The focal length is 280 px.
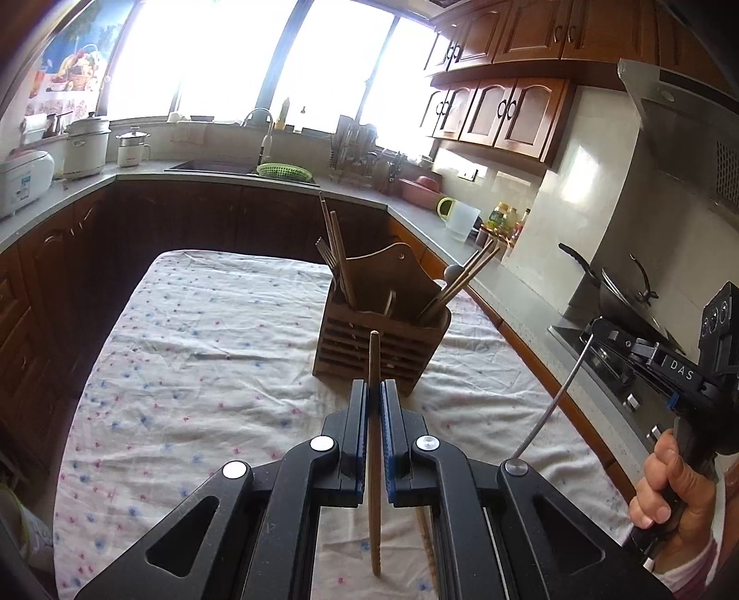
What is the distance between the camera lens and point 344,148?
62.84 inches

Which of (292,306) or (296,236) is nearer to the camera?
(292,306)

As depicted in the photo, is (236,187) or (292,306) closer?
(292,306)

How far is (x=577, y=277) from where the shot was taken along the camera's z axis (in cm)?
76.4

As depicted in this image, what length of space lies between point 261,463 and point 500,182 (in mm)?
1779

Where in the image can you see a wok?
[619,296]

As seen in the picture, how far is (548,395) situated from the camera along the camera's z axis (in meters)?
0.483

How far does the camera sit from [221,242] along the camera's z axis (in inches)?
50.27

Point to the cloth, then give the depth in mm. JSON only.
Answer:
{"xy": [208, 369], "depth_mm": 338}

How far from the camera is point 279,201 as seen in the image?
1.258 metres

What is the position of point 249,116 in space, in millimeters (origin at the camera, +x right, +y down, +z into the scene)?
(-765, -1252, 1353)

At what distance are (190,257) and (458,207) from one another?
111.9cm

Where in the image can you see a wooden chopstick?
[375, 461]

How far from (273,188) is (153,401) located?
120.4cm

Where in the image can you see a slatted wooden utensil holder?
(383,343)

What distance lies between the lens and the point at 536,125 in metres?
0.843

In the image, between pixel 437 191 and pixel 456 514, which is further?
pixel 437 191

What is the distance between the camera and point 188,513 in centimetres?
4.7

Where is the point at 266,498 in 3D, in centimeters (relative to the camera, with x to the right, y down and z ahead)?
(-2.9, 5.0, 6.4)

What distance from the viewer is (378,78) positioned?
1547mm

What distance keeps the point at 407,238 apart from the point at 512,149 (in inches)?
25.73
